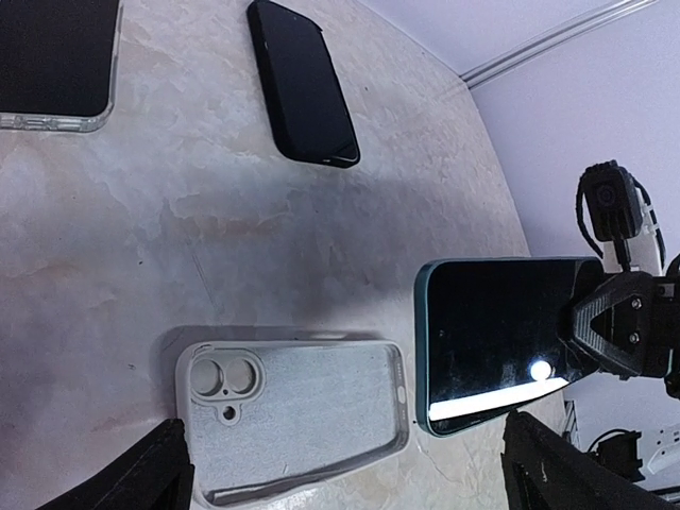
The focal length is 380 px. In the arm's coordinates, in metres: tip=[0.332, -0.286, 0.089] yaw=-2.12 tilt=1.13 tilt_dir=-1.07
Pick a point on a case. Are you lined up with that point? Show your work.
Case: at (282, 414)
Going straight down, the gripper lands at: (210, 430)
Gap right in the picture ≈ 0.040 m
Gap up in the picture ≈ 0.009 m
Picture right, in the arm's axes = (cos(yaw), sin(yaw)) = (cos(-2.12), sin(-2.12)) = (-0.522, -0.853)
Picture up, in the arm's axes = (-sin(yaw), cos(yaw)) = (0.853, -0.522)
Move = gap right × picture right + gap up × picture up = 0.040 × (-0.522, -0.853) + 0.009 × (0.853, -0.522) = (-0.013, -0.039) m
New position = tip + move = (0.332, -0.286) + (-0.013, -0.039) = (0.319, -0.325) m
Length of the move = √((-0.013)² + (-0.039)²) = 0.041 m
Lined up (within 0.02 m)? 0.041 ≥ 0.02, so no
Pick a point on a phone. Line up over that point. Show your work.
Phone: at (312, 130)
Going straight down, the gripper lands at: (210, 430)
Gap right in the picture ≈ 0.043 m
Gap up in the picture ≈ 0.187 m
Picture right, in the arm's axes = (cos(yaw), sin(yaw)) = (cos(-2.12), sin(-2.12)) = (-0.522, -0.853)
Picture up, in the arm's axes = (-sin(yaw), cos(yaw)) = (0.853, -0.522)
Move = gap right × picture right + gap up × picture up = 0.043 × (-0.522, -0.853) + 0.187 × (0.853, -0.522) = (0.137, -0.134) m
New position = tip + move = (0.332, -0.286) + (0.137, -0.134) = (0.469, -0.420) m
Length of the move = √(0.137² + (-0.134)²) = 0.192 m
Lined up before the move (within 0.02 m)? 0.192 ≥ 0.02, so no
